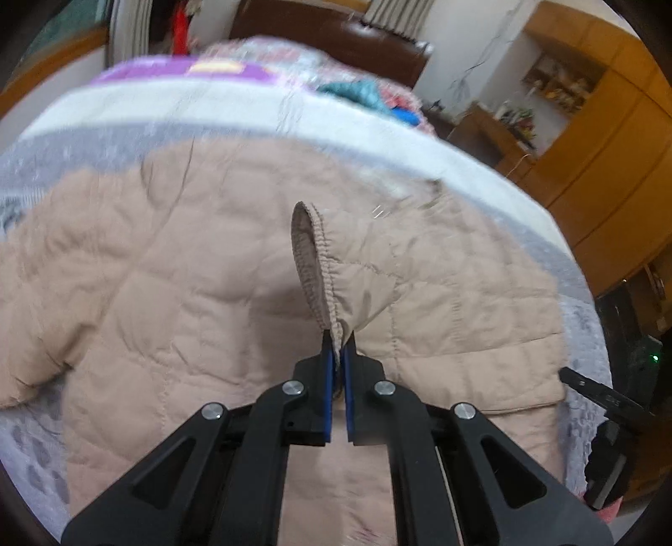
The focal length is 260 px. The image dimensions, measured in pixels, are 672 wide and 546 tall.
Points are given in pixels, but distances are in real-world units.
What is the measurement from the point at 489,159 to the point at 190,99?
233.7 cm

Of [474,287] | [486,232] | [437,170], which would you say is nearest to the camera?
[474,287]

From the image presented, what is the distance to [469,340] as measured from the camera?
19.5cm

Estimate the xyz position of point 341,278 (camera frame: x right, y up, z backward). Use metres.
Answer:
(0.002, -0.002, -0.123)

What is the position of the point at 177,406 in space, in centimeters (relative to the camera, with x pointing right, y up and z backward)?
(-8.3, -6.8, -10.0)

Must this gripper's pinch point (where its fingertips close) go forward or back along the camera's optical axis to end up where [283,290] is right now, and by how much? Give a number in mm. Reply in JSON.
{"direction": "forward", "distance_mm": 31}

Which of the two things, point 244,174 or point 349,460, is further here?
point 244,174

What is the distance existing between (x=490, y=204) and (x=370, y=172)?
0.253 m

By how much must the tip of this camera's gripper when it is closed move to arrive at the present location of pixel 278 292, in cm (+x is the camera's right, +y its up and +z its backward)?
(-3.8, 2.3, -2.9)

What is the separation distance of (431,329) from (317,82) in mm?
1505

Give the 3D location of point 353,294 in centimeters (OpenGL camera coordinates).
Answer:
(0.7, -0.9, -12.2)

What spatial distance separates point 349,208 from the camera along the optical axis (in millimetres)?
243

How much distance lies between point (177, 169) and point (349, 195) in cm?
17.9

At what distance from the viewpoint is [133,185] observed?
0.176 m

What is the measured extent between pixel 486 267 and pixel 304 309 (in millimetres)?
214

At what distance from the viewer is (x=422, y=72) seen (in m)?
1.744

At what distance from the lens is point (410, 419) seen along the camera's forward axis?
6.4 centimetres

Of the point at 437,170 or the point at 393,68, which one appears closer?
the point at 437,170

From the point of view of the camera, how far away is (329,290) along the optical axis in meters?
0.116

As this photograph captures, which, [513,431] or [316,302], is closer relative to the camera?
[316,302]

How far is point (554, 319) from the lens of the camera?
0.858ft

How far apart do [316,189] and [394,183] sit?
10.9 centimetres

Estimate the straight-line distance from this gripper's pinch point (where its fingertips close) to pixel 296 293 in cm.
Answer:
4.8

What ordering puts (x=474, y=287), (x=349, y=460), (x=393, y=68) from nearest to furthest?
(x=349, y=460), (x=474, y=287), (x=393, y=68)

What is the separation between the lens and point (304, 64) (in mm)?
1347

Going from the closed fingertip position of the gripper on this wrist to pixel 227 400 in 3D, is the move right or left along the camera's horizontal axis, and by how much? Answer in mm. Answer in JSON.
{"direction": "left", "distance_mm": 58}

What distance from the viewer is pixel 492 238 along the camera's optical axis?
0.302m
